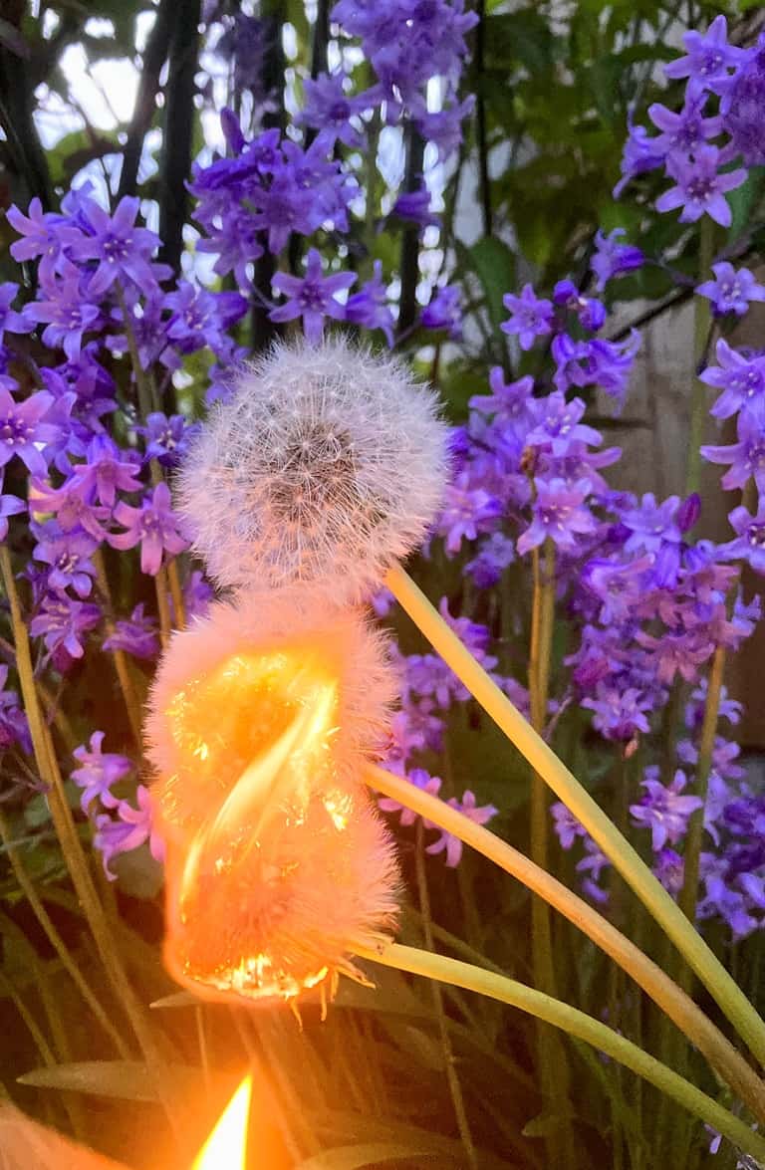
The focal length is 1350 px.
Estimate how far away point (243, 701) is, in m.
0.23
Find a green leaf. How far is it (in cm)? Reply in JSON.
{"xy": [109, 1078], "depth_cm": 31.1}
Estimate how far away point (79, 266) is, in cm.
32.1
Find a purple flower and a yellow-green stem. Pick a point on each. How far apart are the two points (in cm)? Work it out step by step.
Purple flower: at (116, 248), depth ≈ 31.3 cm
Yellow-green stem: at (538, 843), depth ≈ 32.3 cm
Offset across the image ≈ 17.2 cm
Depth offset = 32.3 - 31.3 = 1.0 cm
Straight-line distance = √(offset across the image² + depth offset²) = √(17.2² + 1.0²) = 17.2 cm
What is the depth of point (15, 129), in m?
0.37
